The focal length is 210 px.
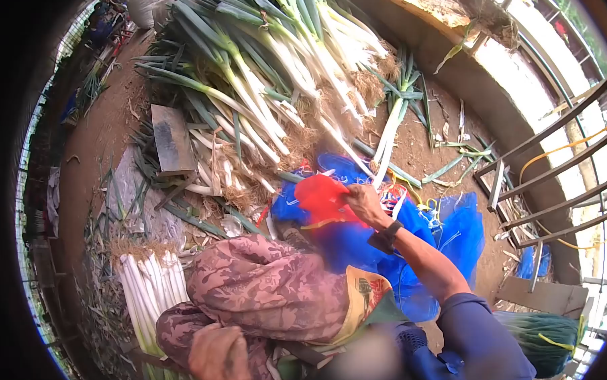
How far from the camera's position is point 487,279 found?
63.6cm

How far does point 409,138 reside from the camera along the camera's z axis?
759 mm

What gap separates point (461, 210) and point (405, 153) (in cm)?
35.2

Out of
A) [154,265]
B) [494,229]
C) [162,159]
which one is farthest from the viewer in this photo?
[494,229]

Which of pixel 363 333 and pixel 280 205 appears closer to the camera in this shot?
pixel 363 333

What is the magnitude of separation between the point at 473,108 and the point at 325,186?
877 millimetres

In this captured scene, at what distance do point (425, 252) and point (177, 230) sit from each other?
3.110ft

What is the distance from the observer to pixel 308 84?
1.890 ft

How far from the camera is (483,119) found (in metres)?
0.695

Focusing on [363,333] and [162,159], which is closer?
[363,333]

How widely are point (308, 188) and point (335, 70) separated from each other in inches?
15.38

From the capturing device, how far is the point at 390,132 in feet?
2.430

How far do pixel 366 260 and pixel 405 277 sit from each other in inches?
5.86

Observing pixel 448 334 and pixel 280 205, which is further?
pixel 280 205

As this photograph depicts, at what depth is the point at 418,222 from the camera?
57.7 centimetres

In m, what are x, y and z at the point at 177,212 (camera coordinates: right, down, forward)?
(-0.586, 0.096, 0.820)

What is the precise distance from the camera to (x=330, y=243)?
2.175 ft

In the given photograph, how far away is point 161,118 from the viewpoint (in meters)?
0.611

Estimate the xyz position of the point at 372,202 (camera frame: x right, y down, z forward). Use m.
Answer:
(0.165, 0.029, 0.472)

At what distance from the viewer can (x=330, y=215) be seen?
64.9 centimetres

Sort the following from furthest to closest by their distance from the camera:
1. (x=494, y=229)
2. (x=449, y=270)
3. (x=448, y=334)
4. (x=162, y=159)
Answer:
(x=494, y=229) > (x=162, y=159) > (x=449, y=270) > (x=448, y=334)

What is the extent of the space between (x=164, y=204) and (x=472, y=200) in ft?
4.625

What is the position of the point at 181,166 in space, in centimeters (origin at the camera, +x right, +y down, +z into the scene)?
(-44.3, -8.8, 65.1)
